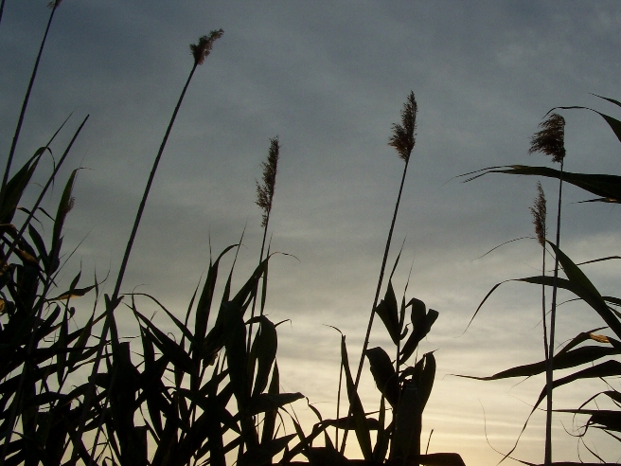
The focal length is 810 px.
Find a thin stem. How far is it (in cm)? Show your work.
Position in the image: (379, 289)
Edge pixels: (342, 451), (407, 158)
Span in the image = √((407 - 342)² + (451 - 158)²) = 300 px
True span ≈ 110.0 cm
Distance = focal length · true span / span in the image = 810 · 110.0 / 300 = 297.0 cm
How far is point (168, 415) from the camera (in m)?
2.811
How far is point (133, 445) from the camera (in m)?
2.724
